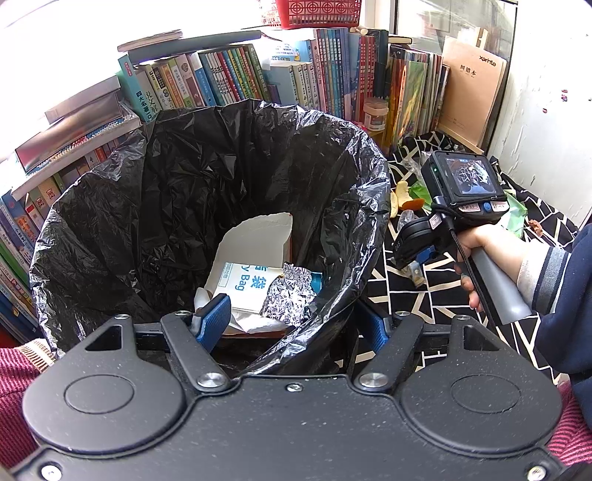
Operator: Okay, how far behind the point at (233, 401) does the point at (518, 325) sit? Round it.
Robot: 27cm
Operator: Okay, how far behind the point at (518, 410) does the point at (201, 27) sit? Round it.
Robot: 33cm
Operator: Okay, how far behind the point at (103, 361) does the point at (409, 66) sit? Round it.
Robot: 41cm
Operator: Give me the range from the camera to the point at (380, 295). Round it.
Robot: 38cm
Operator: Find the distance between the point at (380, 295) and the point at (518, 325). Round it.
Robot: 22cm
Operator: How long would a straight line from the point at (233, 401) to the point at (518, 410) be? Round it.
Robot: 7cm
